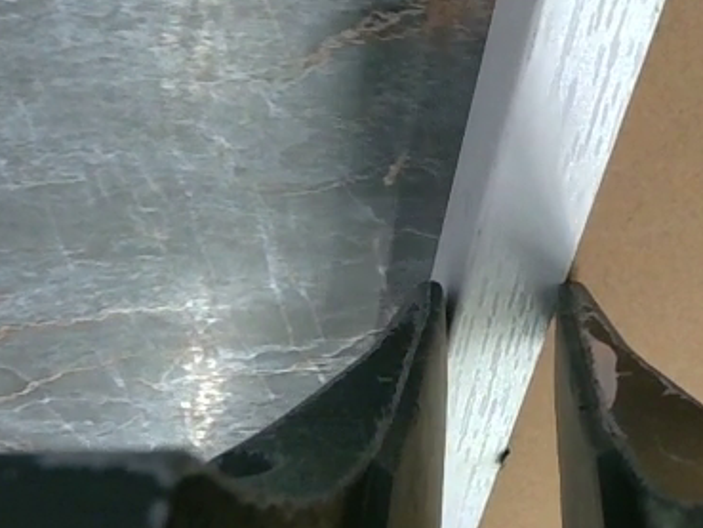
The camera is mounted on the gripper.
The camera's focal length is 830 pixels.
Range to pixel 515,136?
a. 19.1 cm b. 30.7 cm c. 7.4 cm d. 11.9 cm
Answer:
d. 11.9 cm
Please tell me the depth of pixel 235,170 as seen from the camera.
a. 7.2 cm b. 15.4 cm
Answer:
b. 15.4 cm
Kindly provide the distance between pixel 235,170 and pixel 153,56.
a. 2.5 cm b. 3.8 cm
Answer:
a. 2.5 cm
